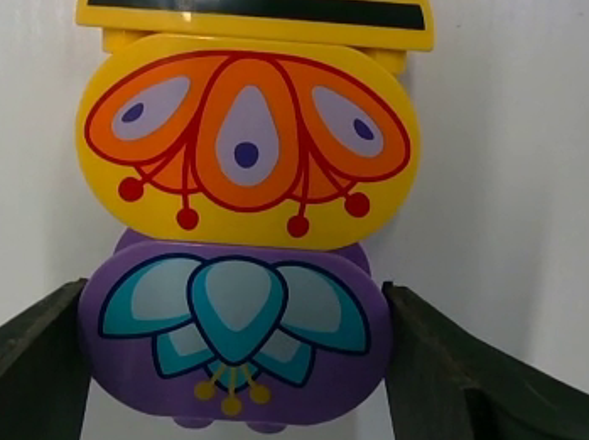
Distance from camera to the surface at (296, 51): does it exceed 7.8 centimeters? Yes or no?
Yes
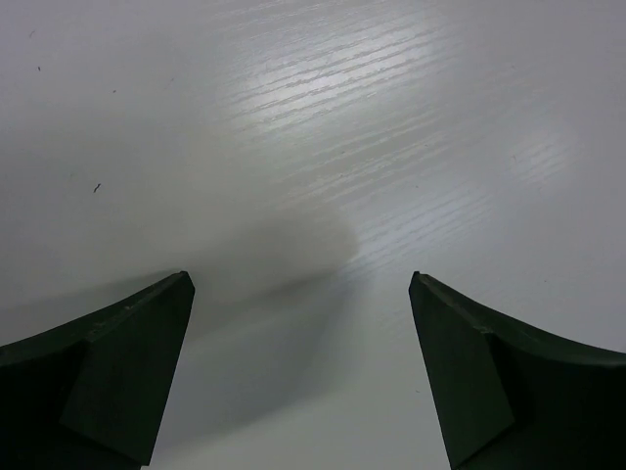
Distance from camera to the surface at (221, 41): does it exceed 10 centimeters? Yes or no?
Yes
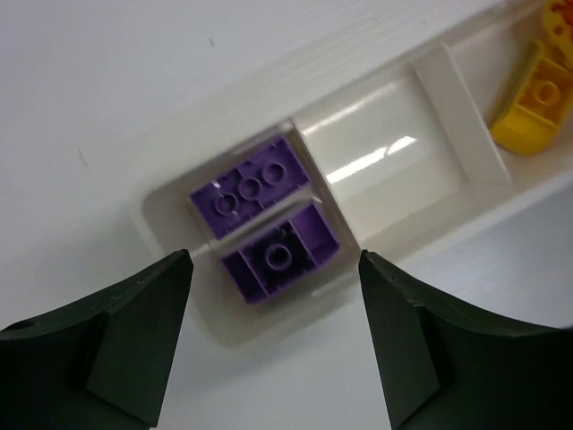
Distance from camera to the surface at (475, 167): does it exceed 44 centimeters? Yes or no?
No
